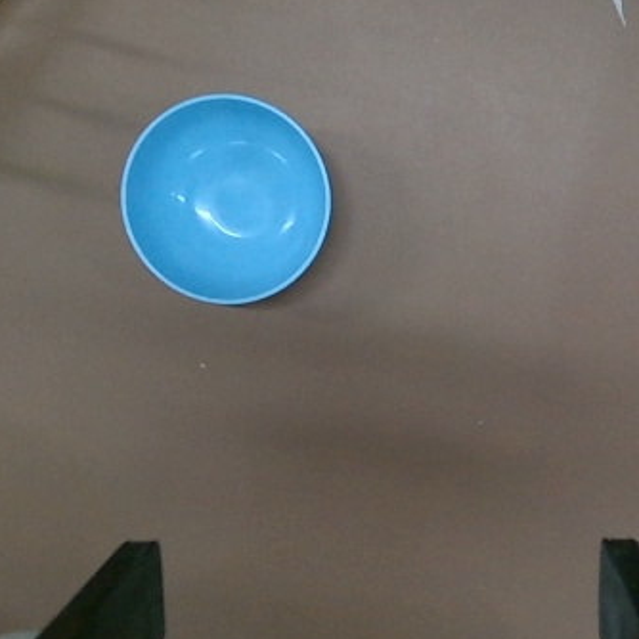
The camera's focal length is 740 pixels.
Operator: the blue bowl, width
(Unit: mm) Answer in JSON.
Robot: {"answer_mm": 134}
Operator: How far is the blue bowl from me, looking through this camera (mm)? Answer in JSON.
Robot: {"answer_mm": 514}
